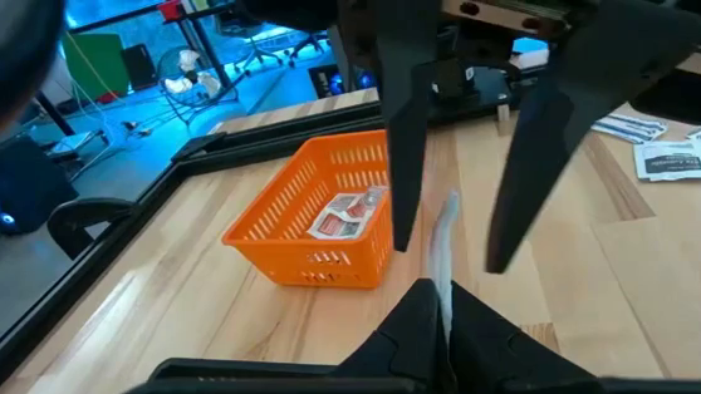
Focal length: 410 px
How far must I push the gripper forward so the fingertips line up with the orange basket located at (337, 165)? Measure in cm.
Looks like 30.1 cm.

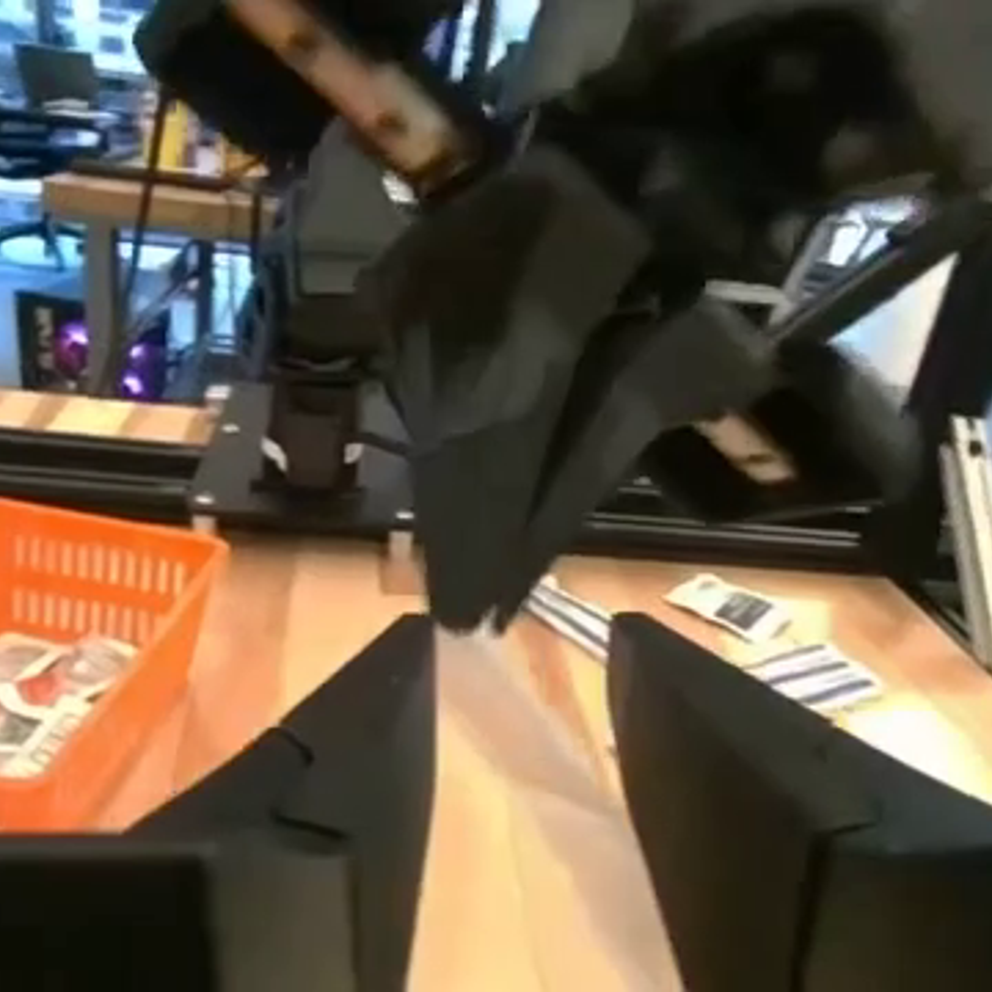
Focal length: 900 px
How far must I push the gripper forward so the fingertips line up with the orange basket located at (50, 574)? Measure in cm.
Looks like 26.1 cm.

